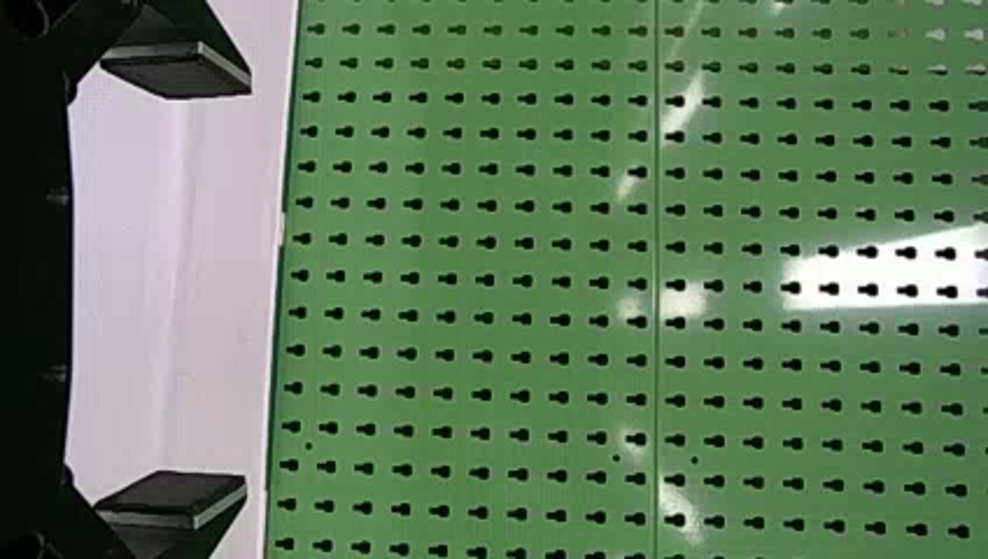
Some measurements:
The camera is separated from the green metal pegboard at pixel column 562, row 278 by 66.8 centimetres.
